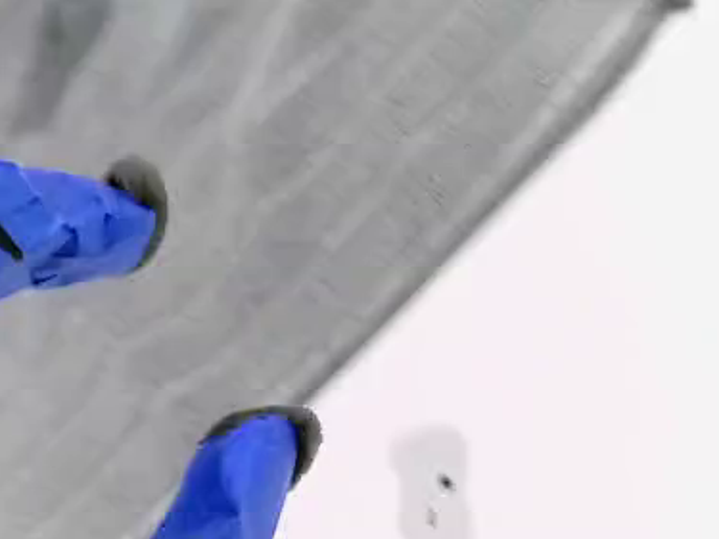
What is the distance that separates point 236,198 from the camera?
0.863ft

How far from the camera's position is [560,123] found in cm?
21.1

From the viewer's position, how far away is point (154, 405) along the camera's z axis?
0.25 metres

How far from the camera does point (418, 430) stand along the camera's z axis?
202 mm

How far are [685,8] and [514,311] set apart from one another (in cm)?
8.0

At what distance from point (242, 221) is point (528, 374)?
0.10 m

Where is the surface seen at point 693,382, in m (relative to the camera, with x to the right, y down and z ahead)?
(0.067, 0.023, 0.173)

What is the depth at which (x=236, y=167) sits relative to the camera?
0.877 feet

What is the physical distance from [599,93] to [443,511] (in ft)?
0.34

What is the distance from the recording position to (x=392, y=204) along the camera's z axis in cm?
23.0

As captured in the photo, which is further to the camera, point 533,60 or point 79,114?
point 79,114

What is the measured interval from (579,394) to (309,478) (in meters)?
0.07

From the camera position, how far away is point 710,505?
0.16 metres

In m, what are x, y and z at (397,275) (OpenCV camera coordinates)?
(0.010, 0.001, 0.220)

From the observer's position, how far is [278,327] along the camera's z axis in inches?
9.30

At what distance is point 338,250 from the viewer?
0.769 feet

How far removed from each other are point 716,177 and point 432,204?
0.07m

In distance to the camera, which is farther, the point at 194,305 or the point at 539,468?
the point at 194,305

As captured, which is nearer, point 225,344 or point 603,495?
point 603,495

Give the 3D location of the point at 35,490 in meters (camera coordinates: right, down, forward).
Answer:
(-0.101, 0.068, 0.266)

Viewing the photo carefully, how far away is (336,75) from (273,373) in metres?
0.09
